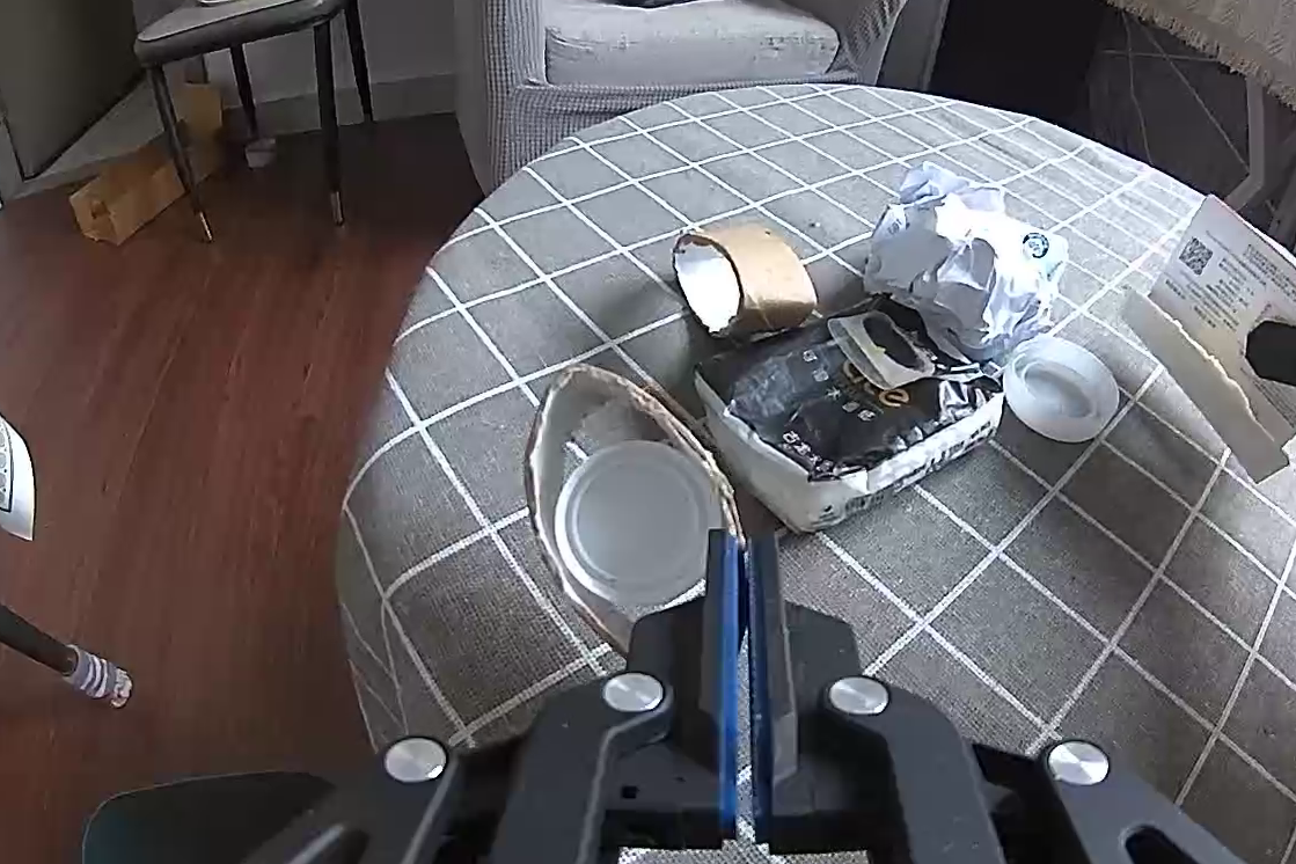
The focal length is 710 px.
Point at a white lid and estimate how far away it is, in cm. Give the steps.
Location: (634, 517)
Opposite edges: (611, 601), (661, 443)
Apparent span = sqrt((661 - 611)**2 + (601 - 443)**2) = 166 px
Physical span ~ 3.0 cm
Distance = focal length * physical span / apparent span = 710 * 3.0 / 166 = 12.8 cm
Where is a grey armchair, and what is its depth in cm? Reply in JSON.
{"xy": [550, 61], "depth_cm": 90.4}
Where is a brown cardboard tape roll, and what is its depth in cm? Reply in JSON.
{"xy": [744, 282], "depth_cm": 18.8}
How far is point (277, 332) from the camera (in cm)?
92.3
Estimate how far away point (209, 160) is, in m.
1.23
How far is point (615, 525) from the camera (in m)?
0.12
